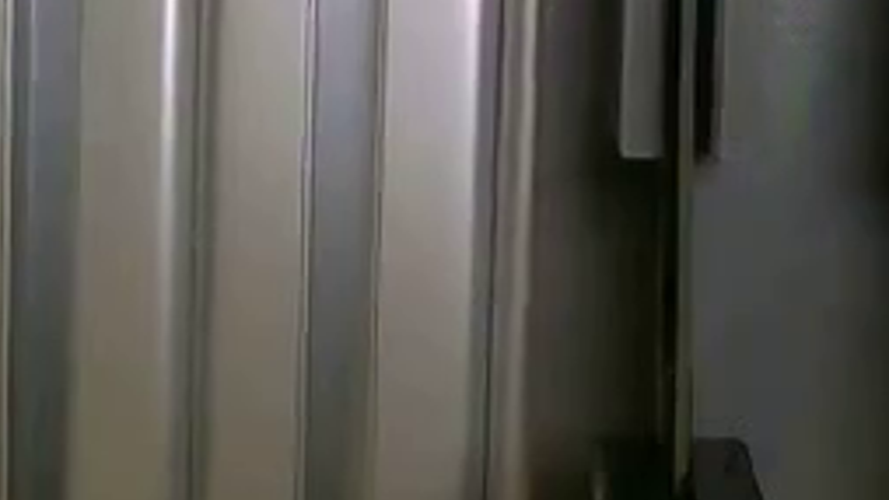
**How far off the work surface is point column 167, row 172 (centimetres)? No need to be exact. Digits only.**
0

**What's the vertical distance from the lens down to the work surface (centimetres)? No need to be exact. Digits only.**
18

